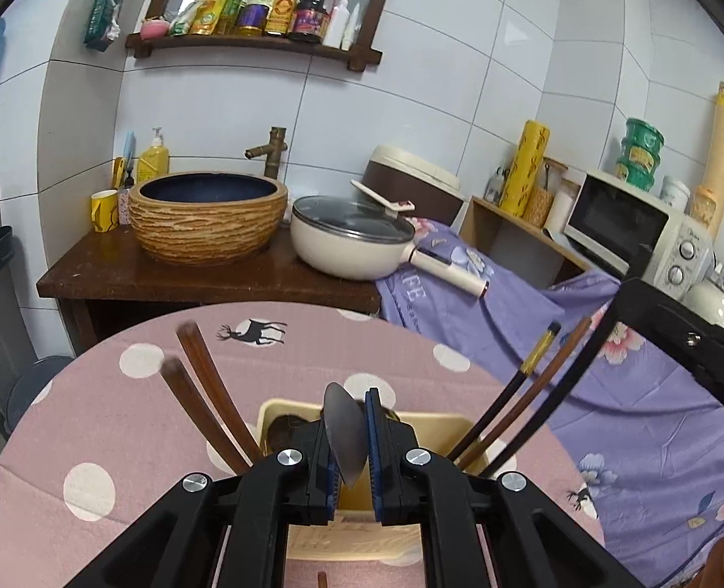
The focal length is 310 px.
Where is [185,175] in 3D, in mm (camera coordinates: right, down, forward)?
(-473, -332, 700)

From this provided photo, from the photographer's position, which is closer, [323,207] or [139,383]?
[139,383]

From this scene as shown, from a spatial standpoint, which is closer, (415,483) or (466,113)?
(415,483)

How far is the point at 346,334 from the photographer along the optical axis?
504 mm

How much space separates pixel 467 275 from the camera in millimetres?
624

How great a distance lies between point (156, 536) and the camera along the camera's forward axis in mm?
41

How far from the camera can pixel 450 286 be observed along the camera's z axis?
2.160 ft

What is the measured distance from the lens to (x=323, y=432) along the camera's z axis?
9.0 centimetres

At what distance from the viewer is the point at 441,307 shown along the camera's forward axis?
0.67 m

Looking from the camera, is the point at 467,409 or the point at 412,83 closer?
the point at 467,409

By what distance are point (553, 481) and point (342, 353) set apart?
1.221 feet

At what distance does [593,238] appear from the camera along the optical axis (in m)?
0.71

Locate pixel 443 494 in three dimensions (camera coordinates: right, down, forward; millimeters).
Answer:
(20, 47, 61)

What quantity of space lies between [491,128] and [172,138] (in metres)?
1.09

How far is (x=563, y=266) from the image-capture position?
85.8 centimetres

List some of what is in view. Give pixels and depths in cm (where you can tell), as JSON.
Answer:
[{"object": "woven-textured basin", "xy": [207, 221], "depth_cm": 50.1}, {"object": "pink dotted round table", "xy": [103, 433], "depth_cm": 22.8}, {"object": "metal spoon", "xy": [345, 435]}, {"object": "cream plastic utensil caddy", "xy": [275, 415], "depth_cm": 17.0}]

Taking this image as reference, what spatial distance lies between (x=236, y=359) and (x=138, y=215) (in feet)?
1.22

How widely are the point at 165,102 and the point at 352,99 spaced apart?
1.881 feet
